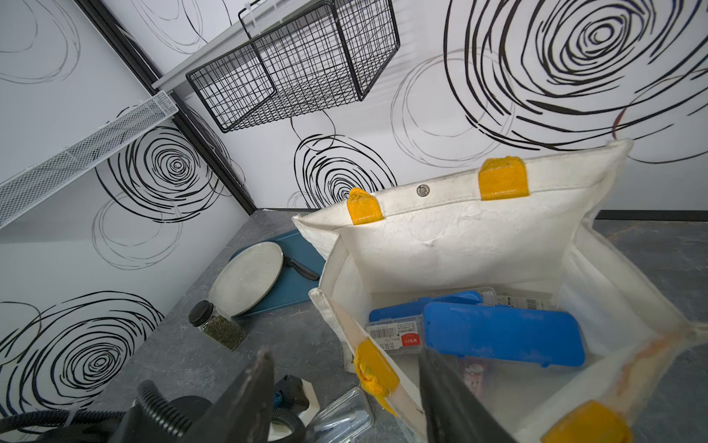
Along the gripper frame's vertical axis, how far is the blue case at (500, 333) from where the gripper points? 130 millimetres down
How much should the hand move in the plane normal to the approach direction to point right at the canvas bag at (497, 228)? 155 millimetres right, 33 millimetres down
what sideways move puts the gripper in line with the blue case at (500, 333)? 162 millimetres right
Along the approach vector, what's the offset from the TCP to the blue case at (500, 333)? 124 millimetres
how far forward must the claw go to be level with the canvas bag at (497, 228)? 164 millimetres
